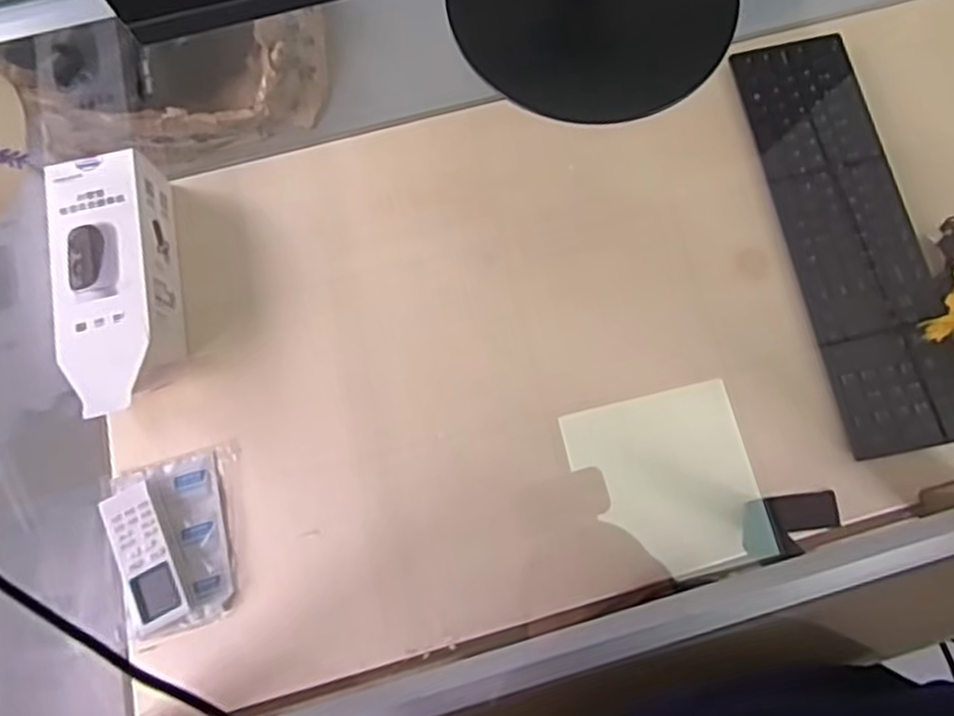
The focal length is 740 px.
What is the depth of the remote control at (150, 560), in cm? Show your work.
Edges: (126, 483), (163, 631)
Physical span parallel to the image plane ~ 13.6 cm
Span in pixels = sqrt((163 - 126)**2 + (631 - 483)**2) = 153 px
Depth = focal length * physical span / span in pixels = 740 * 13.6 / 153 = 65.8 cm
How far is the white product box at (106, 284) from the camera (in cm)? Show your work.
Edges: (99, 155), (124, 411)
Physical span parallel to the image plane ~ 24.8 cm
Span in pixels = sqrt((124 - 99)**2 + (411 - 155)**2) = 257 px
Depth = focal length * physical span / span in pixels = 740 * 24.8 / 257 = 71.4 cm
